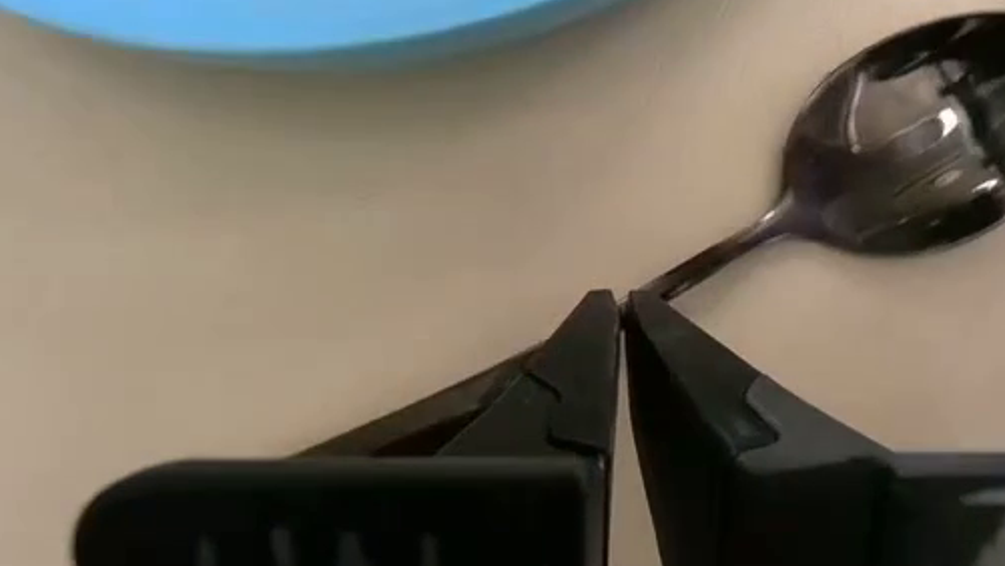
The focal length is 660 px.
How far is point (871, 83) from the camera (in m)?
0.127
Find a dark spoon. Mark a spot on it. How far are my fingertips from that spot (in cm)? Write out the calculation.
Where the fingertips would meet: at (637, 331), depth: about 10.9 cm
Dark spoon: at (945, 97), depth: about 12.4 cm
Ahead = object depth - fingertip depth = 12.4 - 10.9 = 1.5 cm
Right of the fingertips: about 6.1 cm
Down from the fingertips: about -4.2 cm
Total distance = sqrt(ahead^2 + right^2 + down^2) = sqrt(1.5^2 + 6.1^2 + (-4.2)^2) = 7.6 cm
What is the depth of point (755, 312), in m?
0.122
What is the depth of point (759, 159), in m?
0.134
